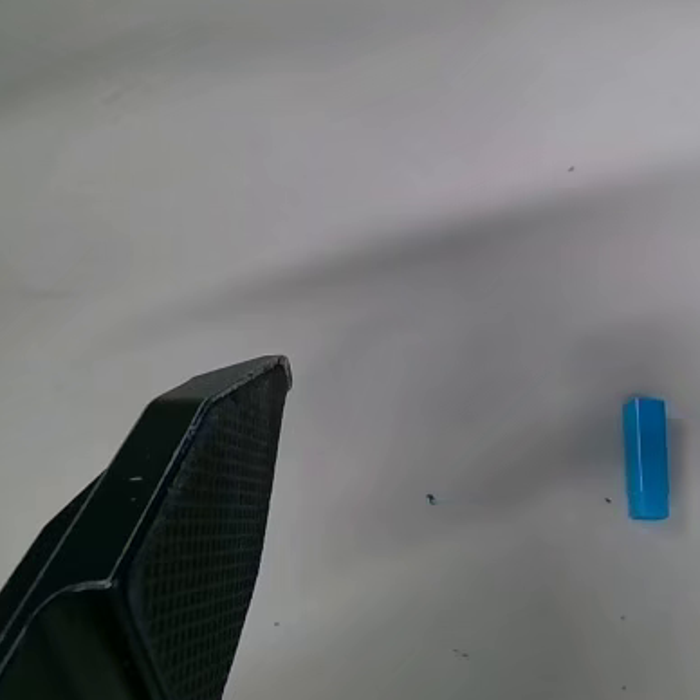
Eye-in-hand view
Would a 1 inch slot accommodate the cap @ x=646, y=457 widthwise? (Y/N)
Y
